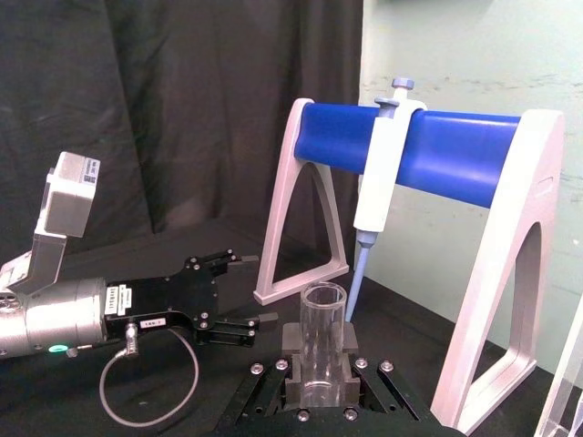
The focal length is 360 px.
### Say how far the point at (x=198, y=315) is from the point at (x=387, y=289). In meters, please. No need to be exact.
0.33 m.

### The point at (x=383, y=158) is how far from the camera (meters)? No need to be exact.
0.32 m.

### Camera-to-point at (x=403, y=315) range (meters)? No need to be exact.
0.50 m.

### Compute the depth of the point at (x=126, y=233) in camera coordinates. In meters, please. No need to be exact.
0.72 m.

